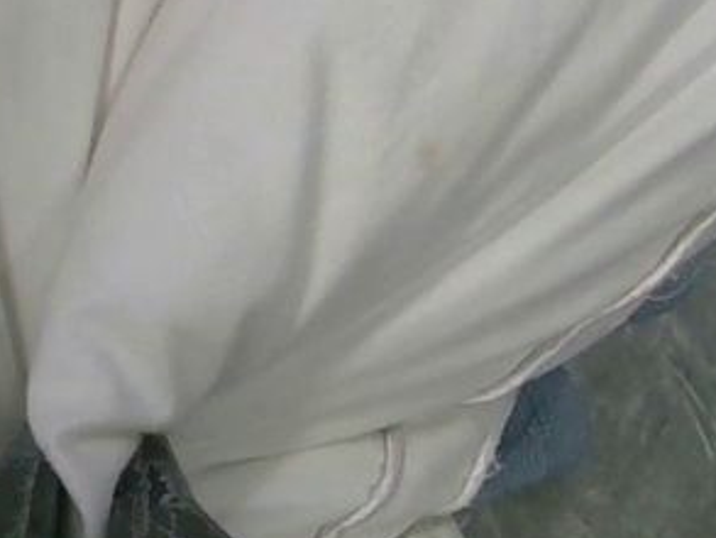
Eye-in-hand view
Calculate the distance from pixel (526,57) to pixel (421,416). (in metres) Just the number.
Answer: 0.057
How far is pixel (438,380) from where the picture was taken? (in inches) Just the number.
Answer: 6.4
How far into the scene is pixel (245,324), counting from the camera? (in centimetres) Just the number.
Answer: 13.0
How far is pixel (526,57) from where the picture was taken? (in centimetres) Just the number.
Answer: 14.9
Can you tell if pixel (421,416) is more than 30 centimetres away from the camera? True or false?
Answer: False.
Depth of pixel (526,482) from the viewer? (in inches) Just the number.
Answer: 15.2
